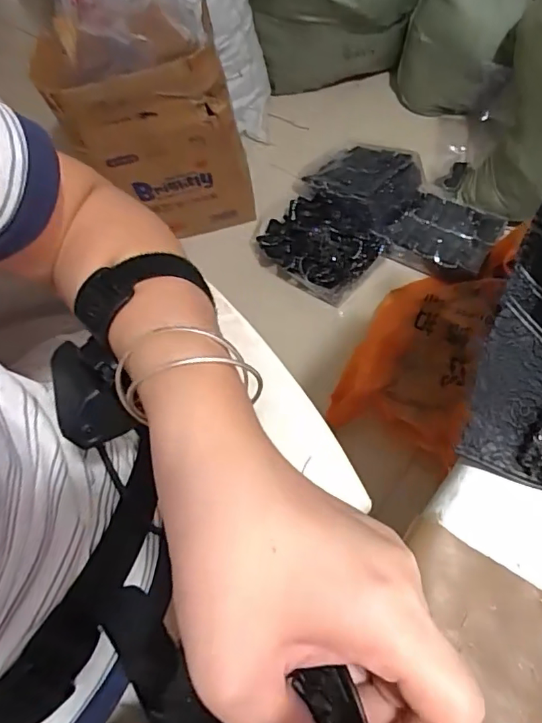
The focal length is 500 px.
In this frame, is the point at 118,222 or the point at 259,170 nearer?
the point at 118,222

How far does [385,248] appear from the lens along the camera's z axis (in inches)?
44.63

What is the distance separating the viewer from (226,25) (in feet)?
4.125

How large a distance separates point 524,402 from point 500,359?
0.102 feet

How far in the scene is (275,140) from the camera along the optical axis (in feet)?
4.738

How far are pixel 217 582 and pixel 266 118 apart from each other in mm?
1544

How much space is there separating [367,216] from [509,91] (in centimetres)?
41.4

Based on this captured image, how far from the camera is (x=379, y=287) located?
1188 mm

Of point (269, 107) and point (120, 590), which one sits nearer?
point (120, 590)

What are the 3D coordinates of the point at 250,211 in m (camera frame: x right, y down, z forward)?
(-0.028, -0.401, 1.321)

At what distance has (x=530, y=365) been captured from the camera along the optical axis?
278 mm

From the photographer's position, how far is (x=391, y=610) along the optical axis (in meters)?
0.157

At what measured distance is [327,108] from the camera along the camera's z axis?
1.461 metres

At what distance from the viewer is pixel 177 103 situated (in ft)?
3.421

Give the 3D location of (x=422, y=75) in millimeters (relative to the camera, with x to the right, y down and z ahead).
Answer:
(432, -797, 1275)

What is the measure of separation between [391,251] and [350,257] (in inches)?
4.40

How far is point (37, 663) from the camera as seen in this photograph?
0.313 m

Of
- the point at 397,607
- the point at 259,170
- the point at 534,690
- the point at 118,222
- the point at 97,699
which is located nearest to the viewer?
the point at 397,607

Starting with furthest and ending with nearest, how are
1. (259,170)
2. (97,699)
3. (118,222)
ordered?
1. (259,170)
2. (97,699)
3. (118,222)

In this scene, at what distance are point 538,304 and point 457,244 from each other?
2.928 ft

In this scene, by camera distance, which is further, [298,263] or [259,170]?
[259,170]

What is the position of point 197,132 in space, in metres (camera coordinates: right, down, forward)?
(-0.137, -0.503, 1.106)

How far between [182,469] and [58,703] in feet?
0.722
